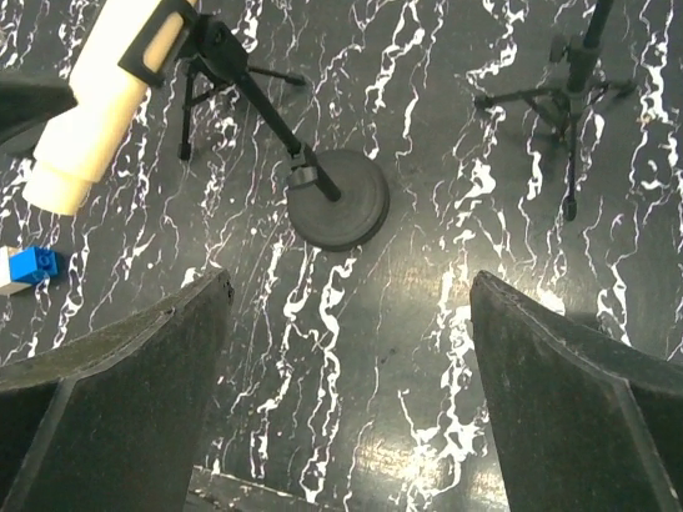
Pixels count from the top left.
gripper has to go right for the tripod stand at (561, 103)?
Yes

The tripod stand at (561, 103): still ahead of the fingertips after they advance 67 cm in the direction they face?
No

